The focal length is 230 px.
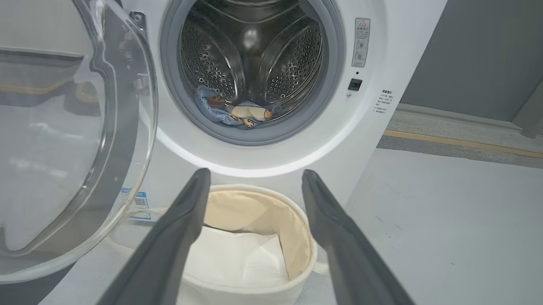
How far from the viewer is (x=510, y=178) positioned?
128.6cm

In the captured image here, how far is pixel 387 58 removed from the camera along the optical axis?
0.411 metres

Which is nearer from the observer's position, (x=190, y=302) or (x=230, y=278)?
(x=190, y=302)

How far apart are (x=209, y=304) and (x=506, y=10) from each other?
6.338 ft

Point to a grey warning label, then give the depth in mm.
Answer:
[361,43], 409 mm

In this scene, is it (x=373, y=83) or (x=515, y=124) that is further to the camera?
(x=515, y=124)

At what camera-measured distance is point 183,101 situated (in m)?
0.453

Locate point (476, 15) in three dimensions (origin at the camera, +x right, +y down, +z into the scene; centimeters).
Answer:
(112.0, -75.1, 121.3)

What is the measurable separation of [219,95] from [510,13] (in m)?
1.731

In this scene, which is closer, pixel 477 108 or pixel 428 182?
pixel 428 182

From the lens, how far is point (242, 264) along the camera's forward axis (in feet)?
1.750

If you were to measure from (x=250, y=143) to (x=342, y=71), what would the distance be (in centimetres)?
23.9

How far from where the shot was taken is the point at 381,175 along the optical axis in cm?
109.2

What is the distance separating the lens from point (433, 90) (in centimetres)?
146.2

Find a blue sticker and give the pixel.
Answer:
(134, 205)

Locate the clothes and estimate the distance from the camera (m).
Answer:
(231, 111), 0.539 m

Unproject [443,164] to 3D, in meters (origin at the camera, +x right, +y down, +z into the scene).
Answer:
(0.957, 0.068, 1.285)

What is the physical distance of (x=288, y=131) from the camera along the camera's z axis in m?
0.503

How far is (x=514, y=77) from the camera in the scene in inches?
56.87

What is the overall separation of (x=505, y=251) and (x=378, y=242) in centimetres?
50.8
